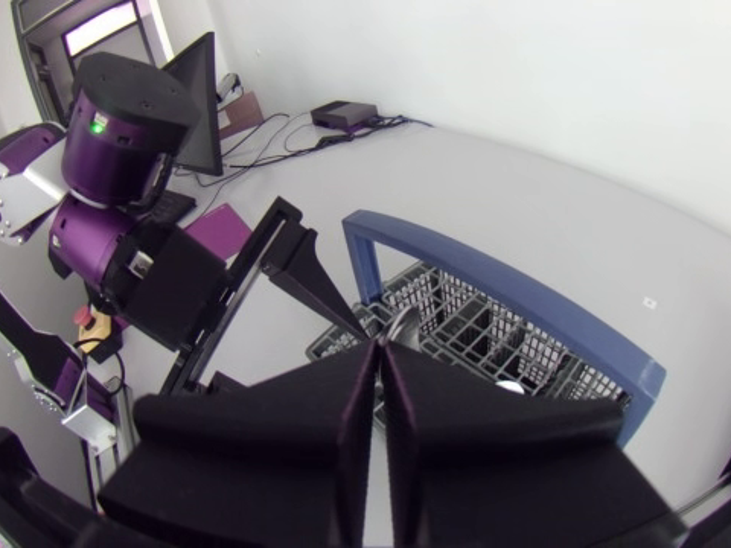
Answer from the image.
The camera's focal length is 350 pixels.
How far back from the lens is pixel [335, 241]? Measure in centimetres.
57.8 centimetres
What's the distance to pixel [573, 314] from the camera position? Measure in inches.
4.8 inches
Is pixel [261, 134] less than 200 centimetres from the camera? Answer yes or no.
Yes
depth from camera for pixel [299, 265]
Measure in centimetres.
22.1 centimetres
